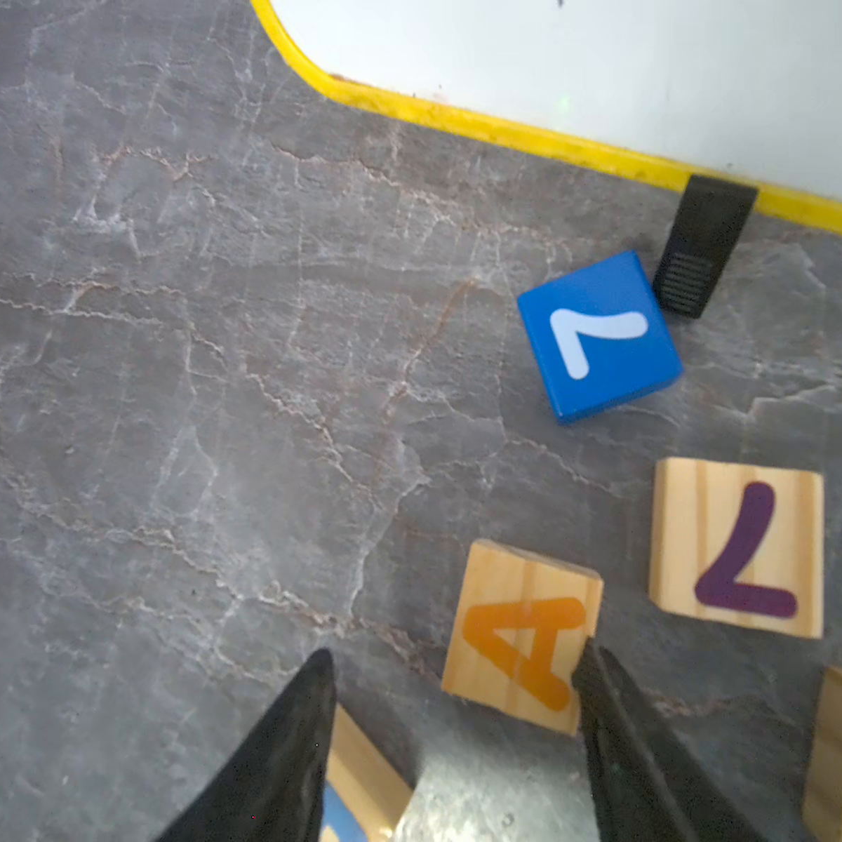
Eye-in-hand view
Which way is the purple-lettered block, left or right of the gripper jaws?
right
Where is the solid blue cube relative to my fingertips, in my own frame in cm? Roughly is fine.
3 centimeters to the right, 5 centimeters up, 4 centimeters forward
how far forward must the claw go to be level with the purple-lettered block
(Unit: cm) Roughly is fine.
1 centimeter
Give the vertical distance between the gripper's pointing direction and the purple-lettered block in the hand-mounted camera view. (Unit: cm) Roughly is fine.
2 centimeters up
